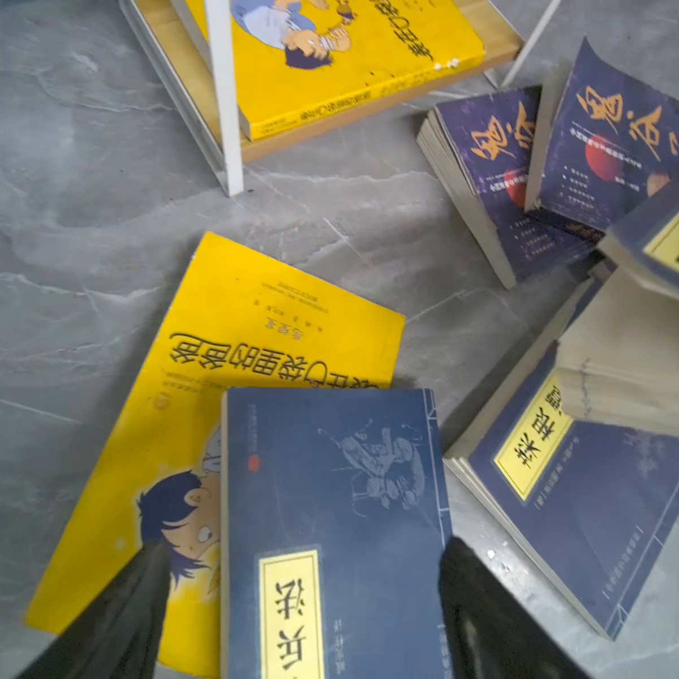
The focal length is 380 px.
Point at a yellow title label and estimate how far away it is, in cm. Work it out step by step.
Position in the image: (290, 592)
Endpoints: (260, 616), (321, 614)
Size in pixels = √((321 − 260)² + (616 − 614)²) = 61 px
Real size ≈ 2.9 cm
Depth = focal length × real size ÷ size in pixels = 380 × 2.9 ÷ 61 = 18.1 cm
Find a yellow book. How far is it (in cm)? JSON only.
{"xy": [324, 57], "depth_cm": 27.4}
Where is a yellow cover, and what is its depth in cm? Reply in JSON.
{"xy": [260, 326], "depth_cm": 23.6}
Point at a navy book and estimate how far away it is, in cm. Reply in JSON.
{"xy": [335, 517], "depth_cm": 19.8}
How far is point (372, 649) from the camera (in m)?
0.187
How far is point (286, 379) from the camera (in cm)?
23.1
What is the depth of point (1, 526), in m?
0.203
